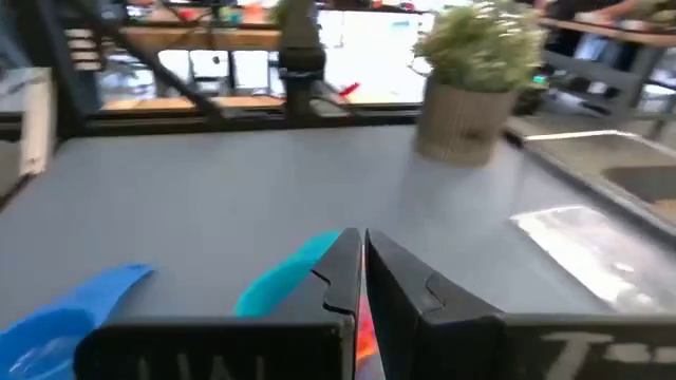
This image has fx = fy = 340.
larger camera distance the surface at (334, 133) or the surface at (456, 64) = the surface at (334, 133)
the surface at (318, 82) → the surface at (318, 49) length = 0.06 m
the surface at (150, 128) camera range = 0.56 m
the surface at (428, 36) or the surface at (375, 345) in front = the surface at (375, 345)
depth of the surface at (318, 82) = 0.59 m
